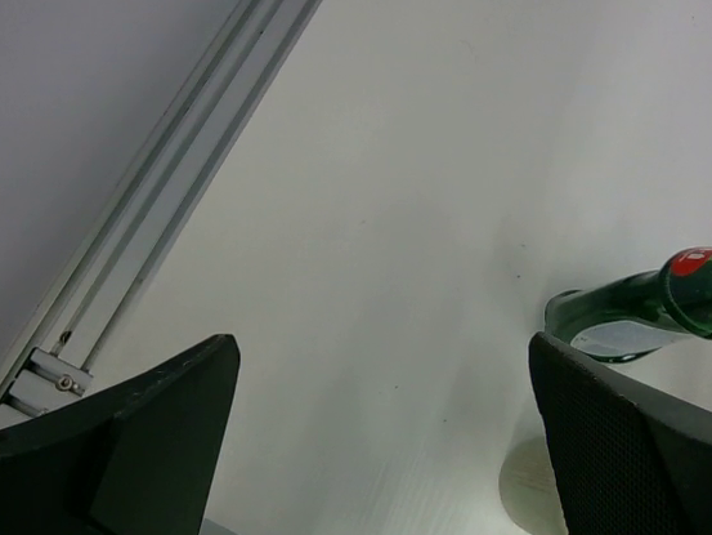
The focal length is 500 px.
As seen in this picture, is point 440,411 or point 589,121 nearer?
point 440,411

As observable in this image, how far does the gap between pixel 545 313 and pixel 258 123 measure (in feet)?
0.990

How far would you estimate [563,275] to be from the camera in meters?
0.421

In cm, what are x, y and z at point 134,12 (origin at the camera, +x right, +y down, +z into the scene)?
(-18.5, -21.3, 43.0)

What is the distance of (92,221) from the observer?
0.468 meters

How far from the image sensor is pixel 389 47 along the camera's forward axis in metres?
0.487

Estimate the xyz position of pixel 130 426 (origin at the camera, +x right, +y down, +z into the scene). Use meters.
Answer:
(-0.041, 0.029, 0.092)

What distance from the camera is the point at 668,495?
0.233 feet

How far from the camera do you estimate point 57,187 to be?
0.430 meters

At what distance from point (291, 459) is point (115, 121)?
0.333 m

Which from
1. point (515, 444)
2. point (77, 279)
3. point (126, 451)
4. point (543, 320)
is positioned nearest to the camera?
point (126, 451)

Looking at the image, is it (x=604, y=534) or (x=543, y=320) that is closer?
(x=604, y=534)

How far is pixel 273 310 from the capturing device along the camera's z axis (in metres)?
0.413

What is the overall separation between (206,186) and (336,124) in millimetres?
129

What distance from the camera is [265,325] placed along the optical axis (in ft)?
1.344

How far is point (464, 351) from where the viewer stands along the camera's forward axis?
15.87 inches

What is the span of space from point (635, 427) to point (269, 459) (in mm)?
341

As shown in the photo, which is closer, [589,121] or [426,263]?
[426,263]

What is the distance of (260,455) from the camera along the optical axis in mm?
381

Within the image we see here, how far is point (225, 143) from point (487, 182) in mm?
240

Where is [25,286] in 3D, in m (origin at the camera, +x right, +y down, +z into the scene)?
(-0.282, 0.017, 0.436)

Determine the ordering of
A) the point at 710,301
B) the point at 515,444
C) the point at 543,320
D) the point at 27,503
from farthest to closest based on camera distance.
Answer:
1. the point at 543,320
2. the point at 515,444
3. the point at 710,301
4. the point at 27,503

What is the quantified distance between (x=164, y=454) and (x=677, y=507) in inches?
3.67
